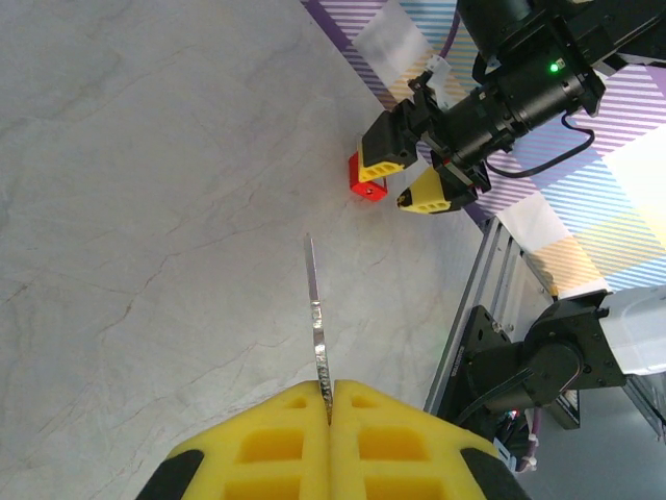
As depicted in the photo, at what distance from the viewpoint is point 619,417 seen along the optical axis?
0.633 metres

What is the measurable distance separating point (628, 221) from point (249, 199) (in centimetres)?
54.2

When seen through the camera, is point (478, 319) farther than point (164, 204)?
Yes

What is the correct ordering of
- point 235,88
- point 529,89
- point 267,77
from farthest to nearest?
1. point 267,77
2. point 235,88
3. point 529,89

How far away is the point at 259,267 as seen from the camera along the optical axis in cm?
32.3

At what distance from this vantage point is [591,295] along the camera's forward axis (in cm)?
36.1

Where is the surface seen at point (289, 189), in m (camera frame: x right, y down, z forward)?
(-0.035, -0.058, 0.380)

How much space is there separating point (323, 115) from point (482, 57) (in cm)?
18.3

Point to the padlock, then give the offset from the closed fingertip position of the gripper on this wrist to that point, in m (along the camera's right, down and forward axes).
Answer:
[367, 188], offset (0.043, -0.103, 0.343)

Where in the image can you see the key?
(315, 313)

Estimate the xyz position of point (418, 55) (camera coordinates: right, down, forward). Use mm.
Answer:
(132, -281, 585)

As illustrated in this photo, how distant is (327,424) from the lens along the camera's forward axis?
0.072m

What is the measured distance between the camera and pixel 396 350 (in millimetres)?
382

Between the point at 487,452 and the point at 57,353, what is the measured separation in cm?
22.9

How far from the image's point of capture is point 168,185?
300 mm

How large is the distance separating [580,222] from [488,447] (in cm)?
64.6

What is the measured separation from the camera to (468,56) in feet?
1.822

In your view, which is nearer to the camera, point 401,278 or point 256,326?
point 256,326

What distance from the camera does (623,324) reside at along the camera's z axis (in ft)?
1.004
